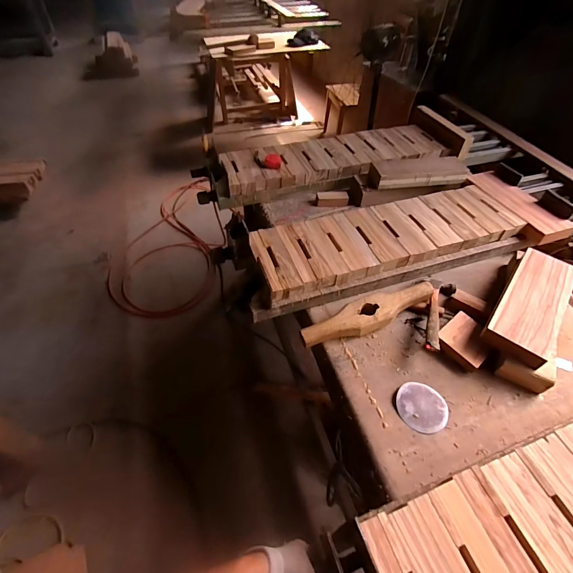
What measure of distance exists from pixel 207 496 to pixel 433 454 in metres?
0.97

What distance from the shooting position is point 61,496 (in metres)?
1.23

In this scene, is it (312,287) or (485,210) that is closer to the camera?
(312,287)

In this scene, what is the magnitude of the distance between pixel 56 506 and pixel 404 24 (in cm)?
319.7

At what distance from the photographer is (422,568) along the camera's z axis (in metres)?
0.51

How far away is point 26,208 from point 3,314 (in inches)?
30.87

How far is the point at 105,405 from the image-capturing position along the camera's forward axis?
145.3 centimetres

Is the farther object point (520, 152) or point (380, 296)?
point (520, 152)

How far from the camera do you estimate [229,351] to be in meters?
1.57

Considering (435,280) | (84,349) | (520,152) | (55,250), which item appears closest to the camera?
(435,280)

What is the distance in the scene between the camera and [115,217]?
84.55 inches

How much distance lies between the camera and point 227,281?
6.271 feet

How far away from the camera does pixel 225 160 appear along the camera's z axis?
1227 mm

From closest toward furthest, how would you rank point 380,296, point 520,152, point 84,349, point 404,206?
point 380,296 < point 404,206 < point 520,152 < point 84,349

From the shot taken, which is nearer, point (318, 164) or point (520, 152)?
point (318, 164)

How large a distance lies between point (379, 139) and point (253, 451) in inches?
56.59

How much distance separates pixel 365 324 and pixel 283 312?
0.22 meters

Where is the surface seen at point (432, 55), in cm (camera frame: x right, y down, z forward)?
(79.4, -125.3, 177.0)

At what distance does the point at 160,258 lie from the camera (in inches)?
77.53

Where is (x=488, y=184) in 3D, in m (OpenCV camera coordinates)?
(0.728, -0.368, 1.176)

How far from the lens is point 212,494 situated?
1284mm

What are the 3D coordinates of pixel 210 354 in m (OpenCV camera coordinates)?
(-0.367, 0.328, 1.573)

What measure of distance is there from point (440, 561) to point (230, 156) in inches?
50.55
